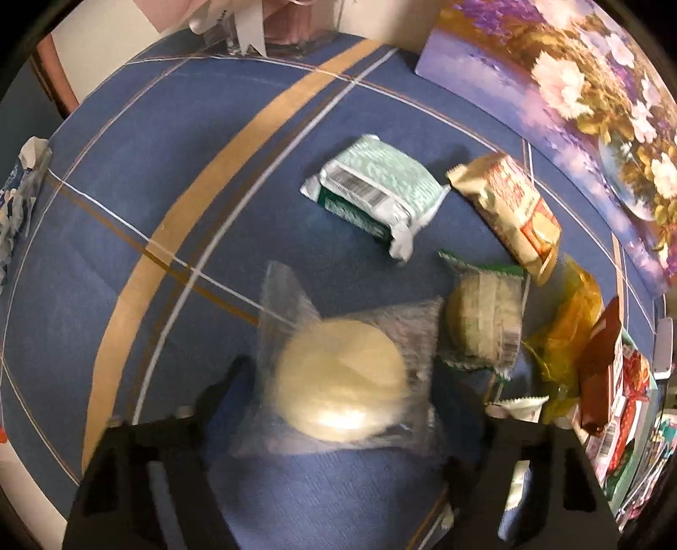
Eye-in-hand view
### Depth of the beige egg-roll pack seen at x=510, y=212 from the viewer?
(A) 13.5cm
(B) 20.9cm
A

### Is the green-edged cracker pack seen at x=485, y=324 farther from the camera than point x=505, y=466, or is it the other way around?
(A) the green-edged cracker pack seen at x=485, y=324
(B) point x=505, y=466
A

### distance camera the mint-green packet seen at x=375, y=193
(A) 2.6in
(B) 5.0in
B

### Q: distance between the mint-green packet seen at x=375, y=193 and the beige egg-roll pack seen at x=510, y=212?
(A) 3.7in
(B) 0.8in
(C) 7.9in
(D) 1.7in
A

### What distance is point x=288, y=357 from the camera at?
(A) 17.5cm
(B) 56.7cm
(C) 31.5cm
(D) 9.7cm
D

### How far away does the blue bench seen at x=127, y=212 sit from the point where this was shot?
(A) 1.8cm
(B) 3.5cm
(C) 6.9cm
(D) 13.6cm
D

